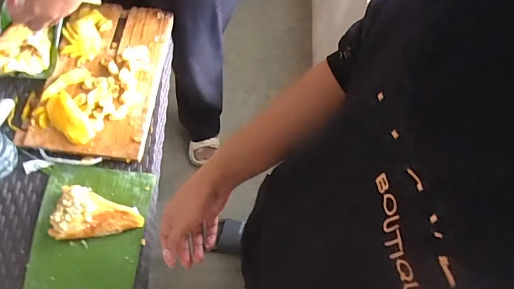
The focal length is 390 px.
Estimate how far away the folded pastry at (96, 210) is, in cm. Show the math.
Endpoints: (49, 220), (144, 219)
True size ≈ 15.7 cm
Size in the image = √((144 − 49)² + (220 − 219)²) = 95 px
Distance from the camera = focal length × true size / size in the image = 390 × 15.7 / 95 = 64.5 cm
